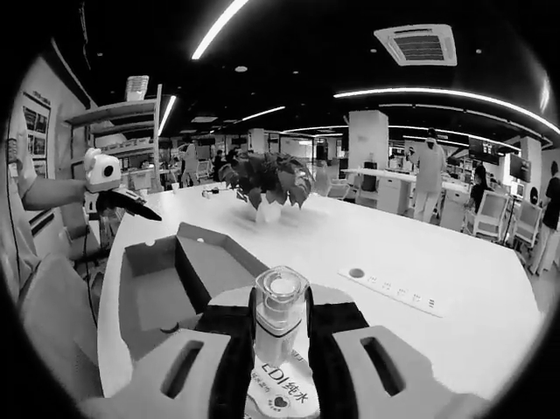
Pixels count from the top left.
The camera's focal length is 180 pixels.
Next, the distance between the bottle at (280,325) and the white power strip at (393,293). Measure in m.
0.361 metres.
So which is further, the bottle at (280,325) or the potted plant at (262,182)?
The potted plant.
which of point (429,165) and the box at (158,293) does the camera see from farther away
Point (429,165).
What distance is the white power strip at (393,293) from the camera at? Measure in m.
0.327 metres.
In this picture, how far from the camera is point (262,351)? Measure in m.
0.127 metres.
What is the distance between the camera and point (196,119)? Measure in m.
5.036 metres.
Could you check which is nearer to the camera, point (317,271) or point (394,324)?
Point (394,324).
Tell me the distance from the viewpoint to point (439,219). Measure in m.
2.005 metres.
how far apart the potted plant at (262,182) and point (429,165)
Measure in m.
2.346 metres.
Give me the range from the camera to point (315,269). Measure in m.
0.448 metres.
